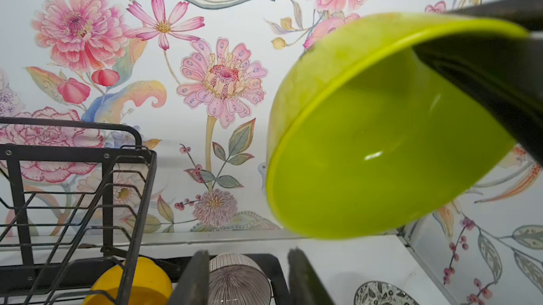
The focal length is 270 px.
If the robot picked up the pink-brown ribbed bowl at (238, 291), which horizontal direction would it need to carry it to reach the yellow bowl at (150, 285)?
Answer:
Left.
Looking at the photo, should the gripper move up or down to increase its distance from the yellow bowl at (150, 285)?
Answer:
Up.
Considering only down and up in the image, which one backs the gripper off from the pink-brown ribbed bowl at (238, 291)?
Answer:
Up.
